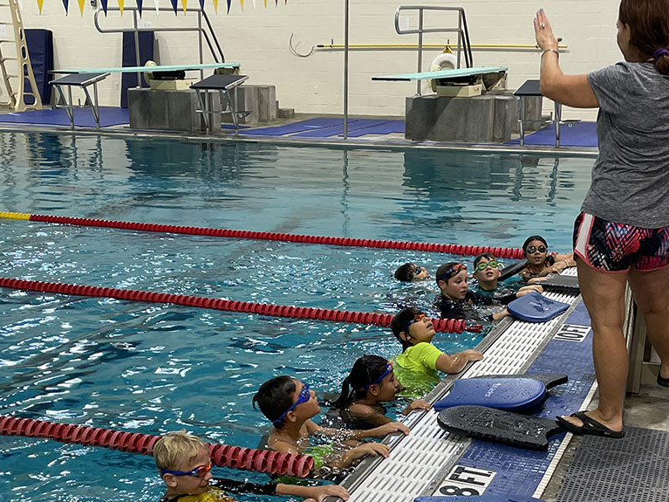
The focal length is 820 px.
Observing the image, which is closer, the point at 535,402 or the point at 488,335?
the point at 535,402

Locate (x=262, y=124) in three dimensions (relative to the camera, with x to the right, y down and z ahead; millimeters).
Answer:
(-1466, -2560, 16678)

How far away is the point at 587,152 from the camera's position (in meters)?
12.2

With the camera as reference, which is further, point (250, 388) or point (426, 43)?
point (426, 43)

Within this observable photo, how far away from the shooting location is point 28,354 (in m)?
4.85

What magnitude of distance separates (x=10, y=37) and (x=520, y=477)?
65.9ft

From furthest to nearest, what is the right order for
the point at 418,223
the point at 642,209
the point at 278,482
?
1. the point at 418,223
2. the point at 278,482
3. the point at 642,209

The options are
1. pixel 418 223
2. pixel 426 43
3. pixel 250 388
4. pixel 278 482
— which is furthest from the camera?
pixel 426 43

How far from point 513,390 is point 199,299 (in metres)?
2.90

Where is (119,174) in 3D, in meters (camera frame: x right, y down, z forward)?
(-2.92, -1.04, 11.18)

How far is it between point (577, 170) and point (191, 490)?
9279 mm

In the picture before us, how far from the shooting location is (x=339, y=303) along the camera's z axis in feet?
19.2

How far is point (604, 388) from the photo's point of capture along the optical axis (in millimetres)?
2985

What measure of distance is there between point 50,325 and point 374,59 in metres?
13.0

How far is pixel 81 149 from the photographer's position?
13.4 metres

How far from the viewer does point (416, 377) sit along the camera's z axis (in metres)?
4.24

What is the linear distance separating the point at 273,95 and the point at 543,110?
5521 millimetres

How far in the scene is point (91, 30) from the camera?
19.3m

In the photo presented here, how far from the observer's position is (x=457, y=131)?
539 inches

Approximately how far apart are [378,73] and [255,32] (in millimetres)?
2969

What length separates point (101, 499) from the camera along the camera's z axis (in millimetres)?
3353

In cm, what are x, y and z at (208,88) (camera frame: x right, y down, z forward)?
(-216, -279, 1418)
